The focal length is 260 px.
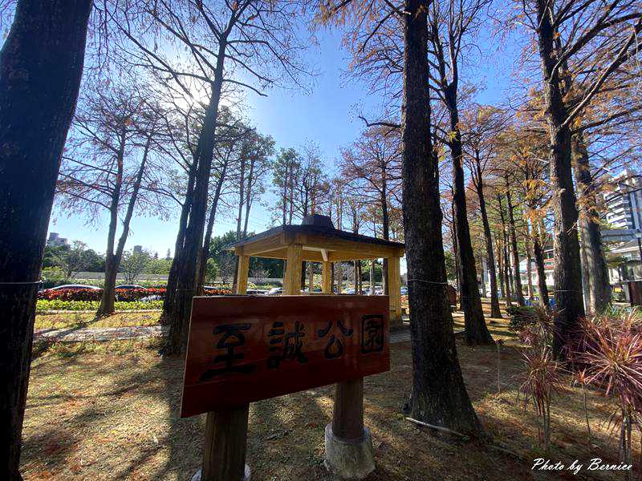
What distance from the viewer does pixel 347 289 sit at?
1314 inches

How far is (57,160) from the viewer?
1.82 meters

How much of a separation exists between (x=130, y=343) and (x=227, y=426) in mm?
6745

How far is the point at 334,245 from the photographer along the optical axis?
8016 millimetres

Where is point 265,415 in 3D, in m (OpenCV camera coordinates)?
(-0.70, 2.21, 3.30)

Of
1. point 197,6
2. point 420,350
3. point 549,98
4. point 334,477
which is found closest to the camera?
point 334,477

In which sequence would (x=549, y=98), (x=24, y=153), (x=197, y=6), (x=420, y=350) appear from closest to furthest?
(x=24, y=153) → (x=420, y=350) → (x=197, y=6) → (x=549, y=98)

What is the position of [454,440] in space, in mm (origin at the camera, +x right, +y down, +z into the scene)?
(1374, 2058, 2691)

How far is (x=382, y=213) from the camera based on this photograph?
15531 mm

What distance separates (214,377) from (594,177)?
13.4 meters

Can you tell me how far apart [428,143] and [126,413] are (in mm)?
5139

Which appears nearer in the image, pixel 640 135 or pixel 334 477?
pixel 334 477

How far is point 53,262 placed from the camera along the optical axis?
105 ft

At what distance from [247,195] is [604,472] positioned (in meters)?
17.3

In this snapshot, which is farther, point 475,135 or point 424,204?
point 475,135

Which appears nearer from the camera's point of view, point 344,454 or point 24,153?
point 24,153

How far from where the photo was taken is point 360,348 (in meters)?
2.30

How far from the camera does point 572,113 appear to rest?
4922mm

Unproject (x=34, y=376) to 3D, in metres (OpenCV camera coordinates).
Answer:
(-4.86, 2.31, 4.45)

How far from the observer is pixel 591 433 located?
9.73ft

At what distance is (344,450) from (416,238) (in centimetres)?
229

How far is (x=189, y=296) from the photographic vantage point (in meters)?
5.95

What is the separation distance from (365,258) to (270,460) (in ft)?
31.9
